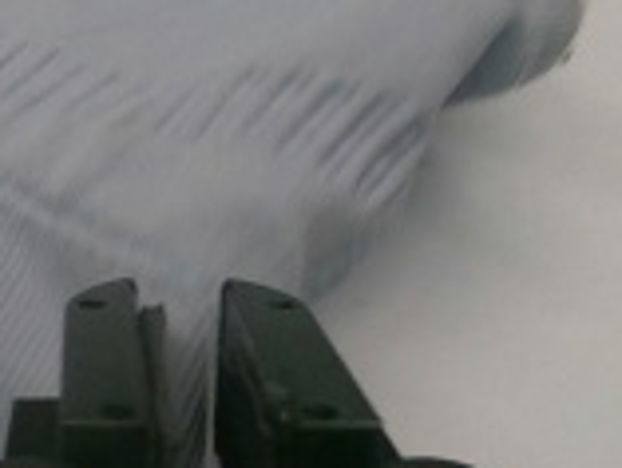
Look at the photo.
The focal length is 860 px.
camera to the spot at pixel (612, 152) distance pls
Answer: Approx. 19.9 centimeters.
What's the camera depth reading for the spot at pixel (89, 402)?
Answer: Approx. 7.6 centimeters.
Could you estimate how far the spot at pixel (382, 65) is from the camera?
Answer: Approx. 16.4 centimeters.
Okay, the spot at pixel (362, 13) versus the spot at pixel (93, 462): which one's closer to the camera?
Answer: The spot at pixel (93, 462).
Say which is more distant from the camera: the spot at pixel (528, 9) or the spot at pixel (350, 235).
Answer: The spot at pixel (528, 9).
